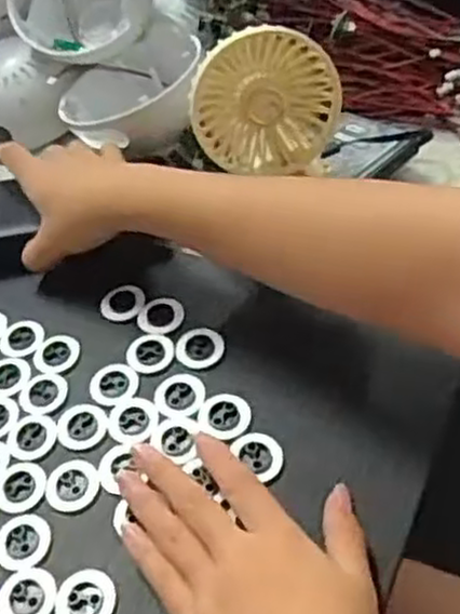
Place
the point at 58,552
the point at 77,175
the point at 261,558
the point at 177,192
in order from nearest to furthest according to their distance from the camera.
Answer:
the point at 261,558
the point at 58,552
the point at 177,192
the point at 77,175

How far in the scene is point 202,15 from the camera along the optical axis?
0.62 metres

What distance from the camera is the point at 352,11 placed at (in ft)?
2.09

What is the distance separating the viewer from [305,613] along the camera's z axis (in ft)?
1.08

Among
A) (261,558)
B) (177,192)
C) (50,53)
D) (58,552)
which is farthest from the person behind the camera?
(50,53)

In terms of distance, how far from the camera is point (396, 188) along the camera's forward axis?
370 millimetres

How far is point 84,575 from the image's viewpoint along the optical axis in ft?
1.27

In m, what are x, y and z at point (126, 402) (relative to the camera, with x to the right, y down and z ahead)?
(-0.059, 0.053, 0.452)

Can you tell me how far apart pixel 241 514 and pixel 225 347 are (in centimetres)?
11.9

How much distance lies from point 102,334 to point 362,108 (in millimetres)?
264

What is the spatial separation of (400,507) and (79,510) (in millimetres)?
161

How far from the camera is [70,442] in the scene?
0.44 meters

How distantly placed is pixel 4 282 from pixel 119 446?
0.16 meters

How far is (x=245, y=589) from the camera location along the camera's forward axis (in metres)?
0.34

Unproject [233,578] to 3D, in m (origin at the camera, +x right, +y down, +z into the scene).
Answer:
(0.001, 0.113, 0.346)

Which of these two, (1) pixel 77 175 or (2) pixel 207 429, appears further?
(1) pixel 77 175

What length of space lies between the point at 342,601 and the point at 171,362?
17.7 cm

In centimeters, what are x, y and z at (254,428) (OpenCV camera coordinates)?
(1.2, 6.5, 43.9)

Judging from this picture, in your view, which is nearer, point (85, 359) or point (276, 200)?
point (276, 200)

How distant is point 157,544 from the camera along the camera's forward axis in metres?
0.38

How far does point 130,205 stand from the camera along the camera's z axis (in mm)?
452

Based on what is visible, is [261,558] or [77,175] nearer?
[261,558]

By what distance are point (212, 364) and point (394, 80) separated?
0.936ft
